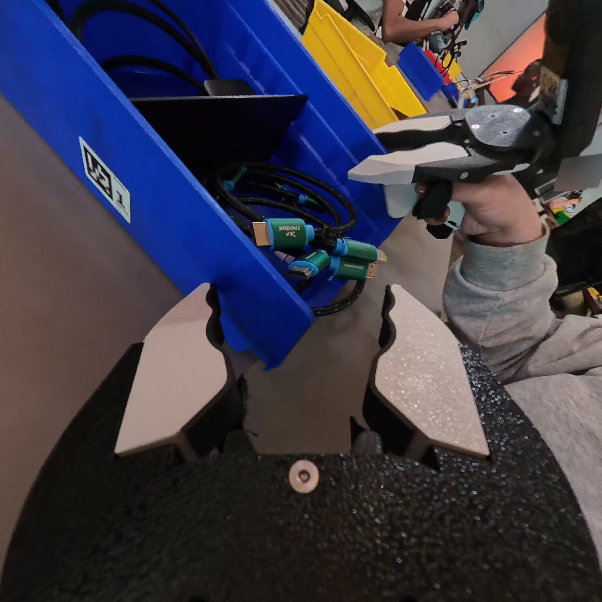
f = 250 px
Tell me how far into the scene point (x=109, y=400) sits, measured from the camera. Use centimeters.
6.8

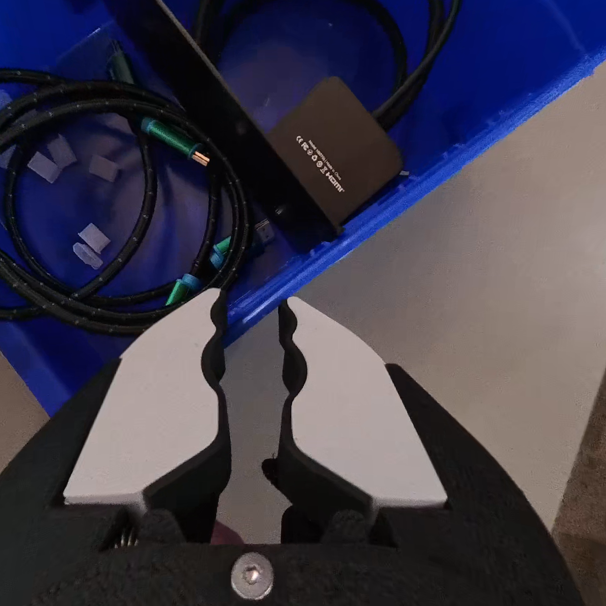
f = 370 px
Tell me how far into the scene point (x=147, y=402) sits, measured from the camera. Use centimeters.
7.7

